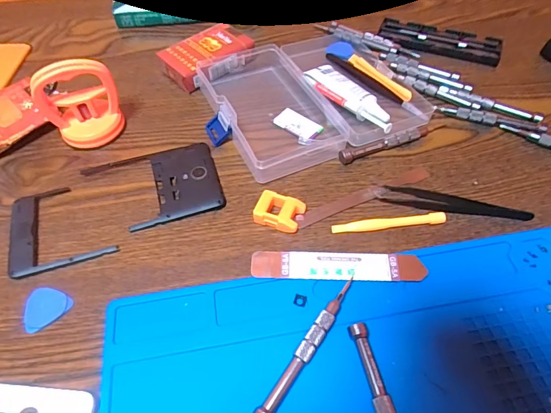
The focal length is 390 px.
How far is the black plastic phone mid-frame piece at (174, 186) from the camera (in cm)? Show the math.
Edges: (85, 175), (208, 145)
Actual size across the line of sight: about 10.2 cm
Apparent size = sqrt((208 - 85)^2 + (175 - 145)^2) = 127 px
Distance = focal length * actual size / apparent size = 390 * 10.2 / 127 = 31.3 cm
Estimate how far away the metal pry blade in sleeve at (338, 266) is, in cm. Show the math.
Edges: (250, 264), (426, 268)
Actual size across the line of sight: about 12.1 cm
Apparent size = sqrt((426 - 250)^2 + (268 - 264)^2) = 176 px
Distance = focal length * actual size / apparent size = 390 * 12.1 / 176 = 26.8 cm
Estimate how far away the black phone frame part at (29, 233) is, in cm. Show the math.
Edges: (9, 276), (118, 247)
Actual size across the line of sight: about 8.5 cm
Apparent size = sqrt((118 - 9)^2 + (276 - 247)^2) = 113 px
Distance = focal length * actual size / apparent size = 390 * 8.5 / 113 = 29.3 cm
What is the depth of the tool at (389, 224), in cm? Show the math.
Edges: (330, 229), (447, 217)
Actual size across the line of sight: about 8.6 cm
Apparent size = sqrt((447 - 330)^2 + (229 - 217)^2) = 118 px
Distance = focal length * actual size / apparent size = 390 * 8.6 / 118 = 28.4 cm
